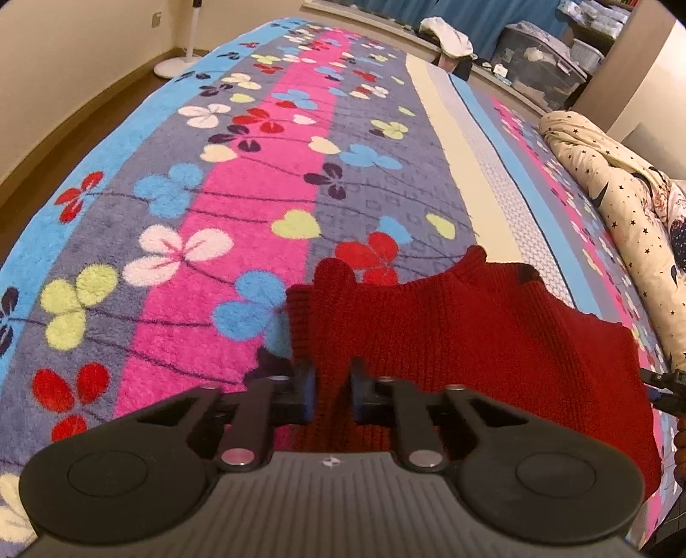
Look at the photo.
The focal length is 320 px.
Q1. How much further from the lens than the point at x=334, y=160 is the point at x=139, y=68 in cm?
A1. 76.9 cm

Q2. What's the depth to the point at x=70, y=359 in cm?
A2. 14.5 cm

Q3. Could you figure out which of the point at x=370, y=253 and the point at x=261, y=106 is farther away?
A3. The point at x=261, y=106

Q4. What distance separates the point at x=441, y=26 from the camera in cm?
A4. 135.4 cm

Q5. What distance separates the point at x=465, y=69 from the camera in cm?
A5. 143.3 cm

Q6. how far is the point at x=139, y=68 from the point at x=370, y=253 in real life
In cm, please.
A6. 173.3 cm

